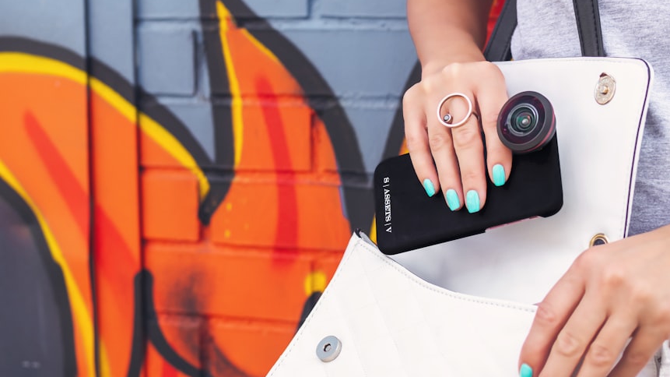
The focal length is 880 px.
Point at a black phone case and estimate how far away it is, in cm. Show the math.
Location: (447, 224)
Edges: (376, 218), (561, 184)
Size in the image = √((561 - 376)² + (218 - 184)²) = 188 px
Real size ≈ 13.8 cm
Distance from the camera = focal length × real size / size in the image = 880 × 13.8 / 188 = 64.6 cm
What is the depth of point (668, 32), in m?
0.65
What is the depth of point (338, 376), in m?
0.66
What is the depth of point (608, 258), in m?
0.56
